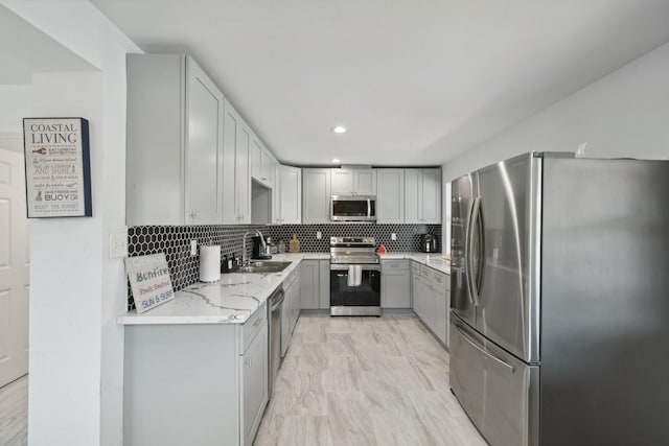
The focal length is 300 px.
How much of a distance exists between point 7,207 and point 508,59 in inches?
158

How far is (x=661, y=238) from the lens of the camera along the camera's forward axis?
5.02 ft

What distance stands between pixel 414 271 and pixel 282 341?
7.71ft

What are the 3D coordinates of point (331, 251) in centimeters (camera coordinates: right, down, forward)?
(-4, 47, 493)

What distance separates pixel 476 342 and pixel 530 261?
754mm

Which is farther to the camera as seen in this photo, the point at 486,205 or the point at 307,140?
the point at 307,140

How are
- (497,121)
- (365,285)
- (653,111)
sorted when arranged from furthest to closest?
(365,285), (497,121), (653,111)

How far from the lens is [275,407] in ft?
7.45

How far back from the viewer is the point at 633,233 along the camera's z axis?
1529mm

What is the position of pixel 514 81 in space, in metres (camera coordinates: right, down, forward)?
(1.25, -0.97, 2.06)

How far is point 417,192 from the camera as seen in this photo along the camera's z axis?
498 centimetres

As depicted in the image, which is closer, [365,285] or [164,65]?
[164,65]

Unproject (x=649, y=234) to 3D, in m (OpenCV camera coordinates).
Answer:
(1.61, 0.06, 1.53)

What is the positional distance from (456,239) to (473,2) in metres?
1.51

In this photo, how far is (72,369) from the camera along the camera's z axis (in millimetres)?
1417

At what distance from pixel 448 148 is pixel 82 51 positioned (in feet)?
11.9

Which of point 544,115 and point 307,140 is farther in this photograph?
point 307,140

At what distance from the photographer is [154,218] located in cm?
162

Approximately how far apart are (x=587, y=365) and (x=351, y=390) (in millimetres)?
1662

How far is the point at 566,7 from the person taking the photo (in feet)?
4.47

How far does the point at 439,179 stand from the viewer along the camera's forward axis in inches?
197

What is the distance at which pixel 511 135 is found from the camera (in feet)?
9.82

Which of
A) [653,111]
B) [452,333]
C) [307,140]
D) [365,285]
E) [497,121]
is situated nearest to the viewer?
[653,111]
